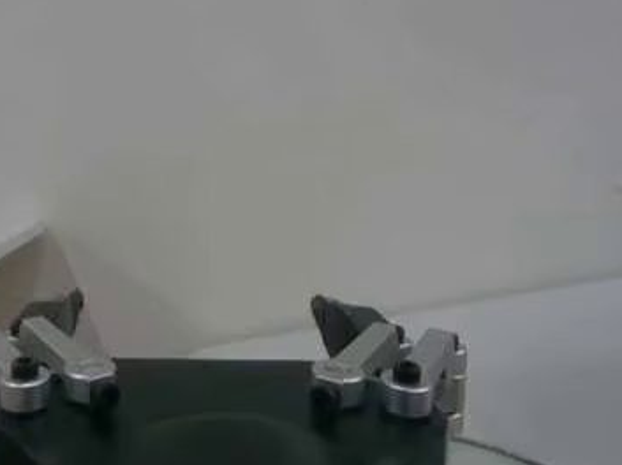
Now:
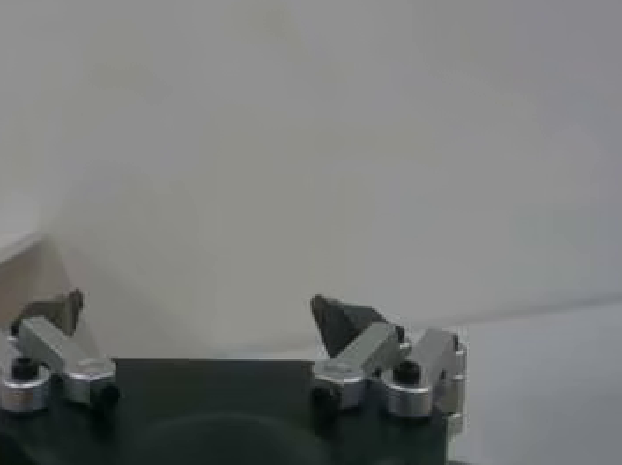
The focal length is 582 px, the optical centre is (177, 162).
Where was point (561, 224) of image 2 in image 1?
[548, 206]
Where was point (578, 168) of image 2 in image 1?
[564, 151]
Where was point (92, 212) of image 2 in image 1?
[91, 204]
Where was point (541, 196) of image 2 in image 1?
[529, 179]
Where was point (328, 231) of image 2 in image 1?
[322, 218]
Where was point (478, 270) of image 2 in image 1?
[468, 252]
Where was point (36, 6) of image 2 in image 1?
[30, 3]
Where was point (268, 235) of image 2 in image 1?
[263, 223]
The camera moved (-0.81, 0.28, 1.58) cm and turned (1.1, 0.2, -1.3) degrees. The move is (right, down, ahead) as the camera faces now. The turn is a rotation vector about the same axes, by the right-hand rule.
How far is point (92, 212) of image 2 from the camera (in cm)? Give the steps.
Match in image 1: (91, 204)
Lens distortion: small
Corrected for the turn = (91, 204) rotated by (-1.1, -0.2, 1.3) degrees = (88, 213)
Parallax in x = 88 − 92 = -4 px, too small to triangulate
Estimated depth ≈ 76.0 cm
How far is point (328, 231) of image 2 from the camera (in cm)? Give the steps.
Match in image 1: (322, 218)
Lens distortion: small
Corrected for the turn = (322, 218) rotated by (-1.1, -0.2, 1.3) degrees = (319, 233)
Parallax in x = 319 − 328 = -9 px, too small to triangulate
Estimated depth ≈ 69.1 cm
